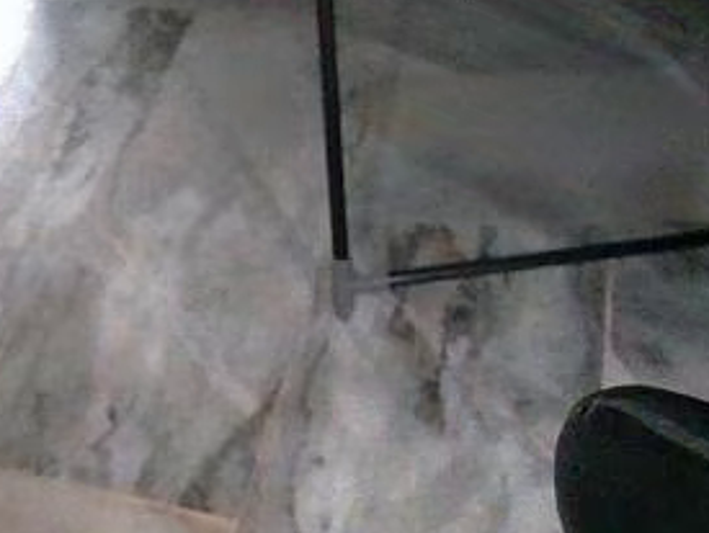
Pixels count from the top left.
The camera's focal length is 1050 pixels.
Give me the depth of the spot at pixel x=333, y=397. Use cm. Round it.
Its depth is about 105 centimetres.
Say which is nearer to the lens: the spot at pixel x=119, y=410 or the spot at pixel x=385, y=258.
The spot at pixel x=119, y=410 is the nearer one.
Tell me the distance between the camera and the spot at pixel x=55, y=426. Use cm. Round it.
101 centimetres.
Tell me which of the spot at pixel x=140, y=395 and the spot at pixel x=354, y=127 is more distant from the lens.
That would be the spot at pixel x=354, y=127.
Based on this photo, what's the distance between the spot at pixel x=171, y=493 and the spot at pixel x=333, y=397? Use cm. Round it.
It comes to 19 centimetres.
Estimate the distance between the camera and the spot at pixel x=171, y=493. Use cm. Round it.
96 centimetres, roughly.
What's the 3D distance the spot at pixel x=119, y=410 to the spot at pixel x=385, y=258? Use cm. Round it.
Just about 35 centimetres.
